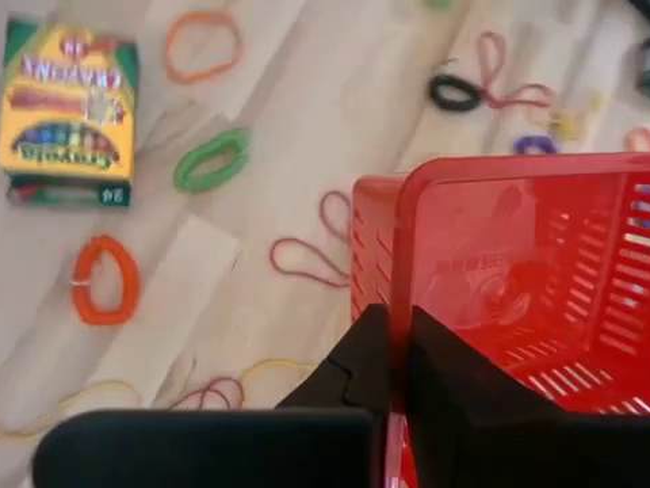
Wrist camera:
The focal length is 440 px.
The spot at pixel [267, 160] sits thirty-six centimetres from the camera.
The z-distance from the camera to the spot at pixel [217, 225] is thirty-four centimetres.
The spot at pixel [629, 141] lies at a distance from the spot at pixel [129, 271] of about fifty-five centimetres.
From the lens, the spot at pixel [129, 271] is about thirty-one centimetres away.
